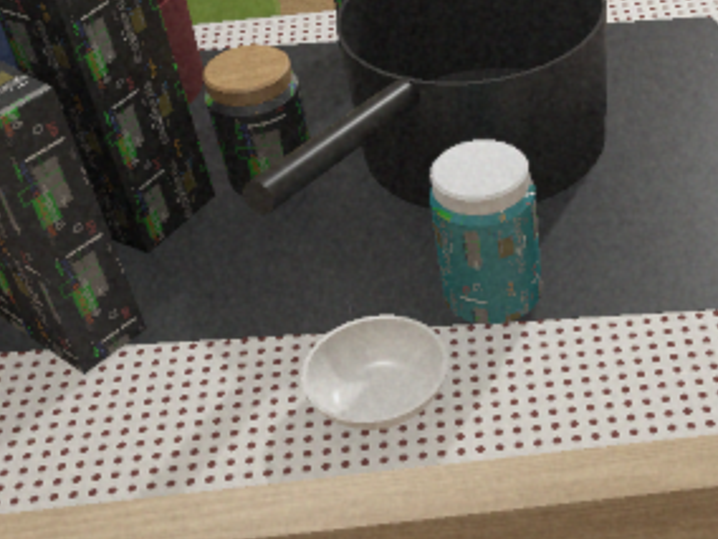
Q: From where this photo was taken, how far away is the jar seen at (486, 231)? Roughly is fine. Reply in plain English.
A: The jar seen at (486, 231) sits 751 mm from the camera.
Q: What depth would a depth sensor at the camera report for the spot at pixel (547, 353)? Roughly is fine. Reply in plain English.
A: The spot at pixel (547, 353) lies at roughly 785 mm from the camera.
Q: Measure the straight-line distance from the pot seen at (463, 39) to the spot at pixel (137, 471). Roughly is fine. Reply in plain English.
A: The distance of the pot seen at (463, 39) from the spot at pixel (137, 471) is about 462 mm.
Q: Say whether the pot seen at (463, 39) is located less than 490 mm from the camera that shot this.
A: No
